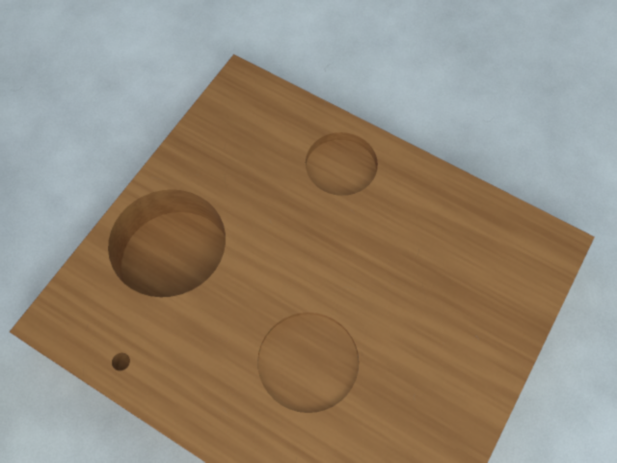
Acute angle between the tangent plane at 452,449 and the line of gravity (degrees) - 90°
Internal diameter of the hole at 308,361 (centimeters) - 4 centimetres
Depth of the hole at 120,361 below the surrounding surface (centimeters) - 1 centimetre
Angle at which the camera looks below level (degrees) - 66°
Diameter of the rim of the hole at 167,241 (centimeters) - 5 centimetres
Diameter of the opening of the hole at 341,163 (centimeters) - 4 centimetres
